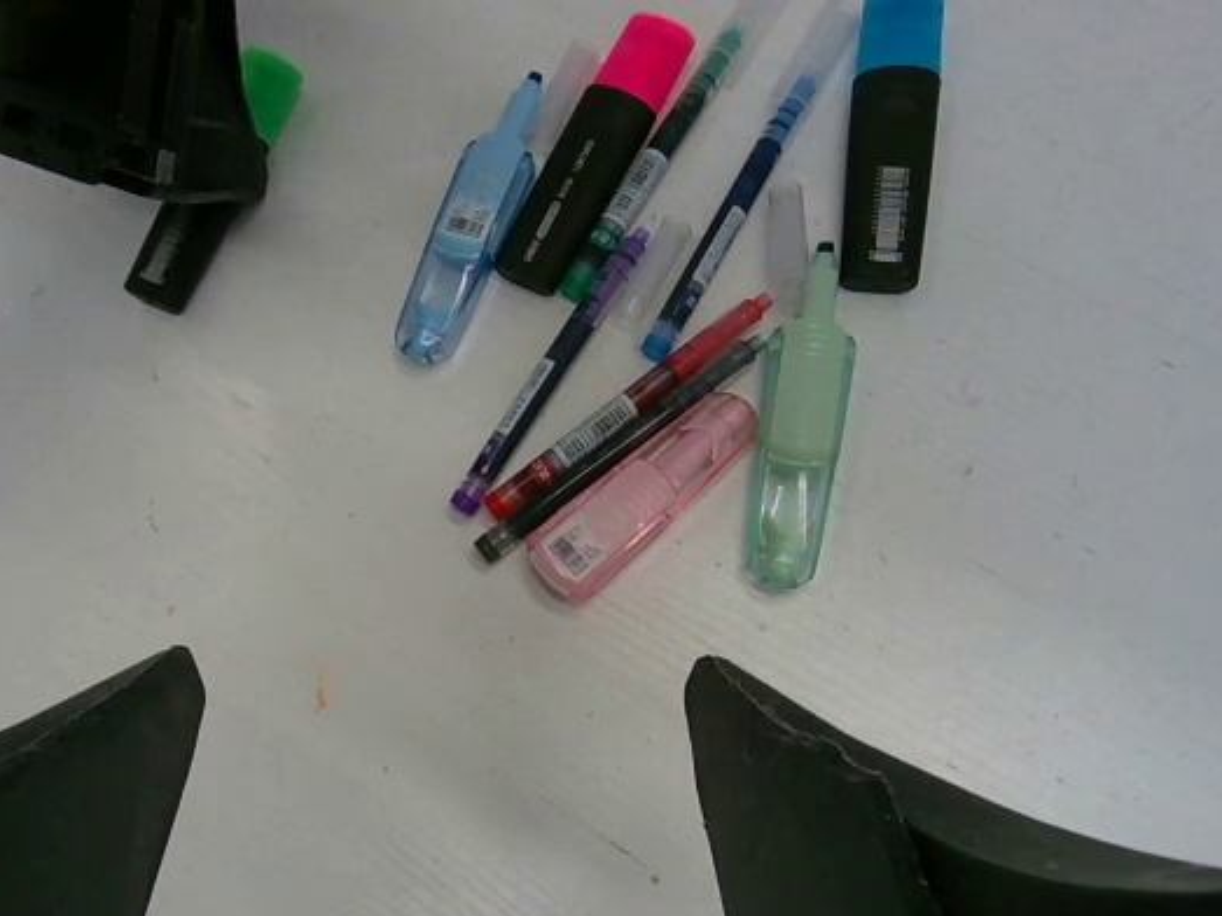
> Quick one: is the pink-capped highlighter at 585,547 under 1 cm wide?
Nope.
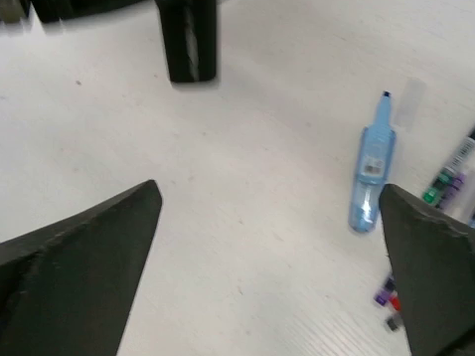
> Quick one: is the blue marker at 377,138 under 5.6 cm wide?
Yep.
